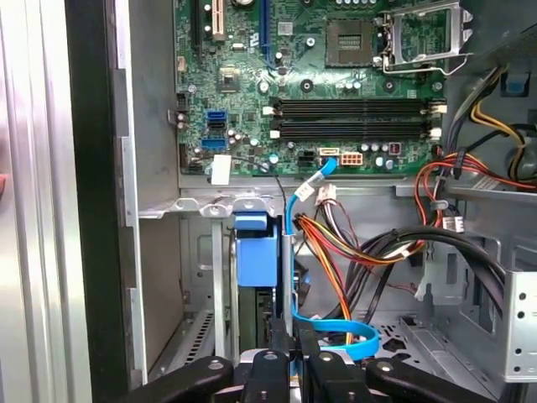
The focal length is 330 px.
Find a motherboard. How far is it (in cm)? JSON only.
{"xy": [284, 88], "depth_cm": 30.4}
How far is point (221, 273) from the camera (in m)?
0.183
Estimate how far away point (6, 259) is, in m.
0.344
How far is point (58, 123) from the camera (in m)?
0.329
